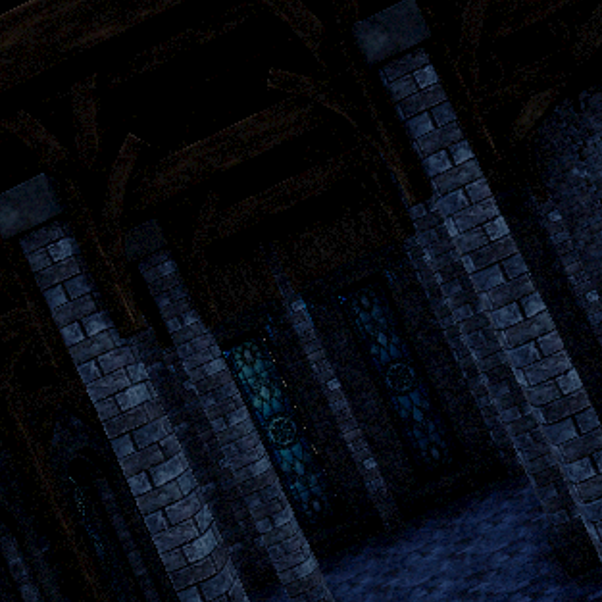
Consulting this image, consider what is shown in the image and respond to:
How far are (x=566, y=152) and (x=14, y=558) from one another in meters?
12.8

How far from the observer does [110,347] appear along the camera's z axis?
6277mm

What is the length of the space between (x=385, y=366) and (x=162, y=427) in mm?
8473

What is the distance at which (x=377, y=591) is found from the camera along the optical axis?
11.1 meters

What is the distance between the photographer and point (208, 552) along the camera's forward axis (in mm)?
6138

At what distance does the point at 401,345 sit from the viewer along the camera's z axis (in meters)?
14.1

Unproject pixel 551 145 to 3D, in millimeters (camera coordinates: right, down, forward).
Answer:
(5568, -3434, 13289)

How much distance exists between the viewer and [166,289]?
935cm

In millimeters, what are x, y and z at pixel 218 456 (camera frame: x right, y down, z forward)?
(-1828, 3556, 14107)

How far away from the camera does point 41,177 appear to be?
629cm

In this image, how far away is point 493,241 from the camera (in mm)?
5846

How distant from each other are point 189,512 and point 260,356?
840 cm

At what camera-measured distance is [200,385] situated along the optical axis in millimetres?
9280

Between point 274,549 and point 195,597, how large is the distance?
313cm

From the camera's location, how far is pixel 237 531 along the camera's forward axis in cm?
1409

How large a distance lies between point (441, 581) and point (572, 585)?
8.26ft

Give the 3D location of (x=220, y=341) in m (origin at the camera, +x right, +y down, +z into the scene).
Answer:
(-1.80, 0.94, 14.25)

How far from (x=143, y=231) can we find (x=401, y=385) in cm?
730
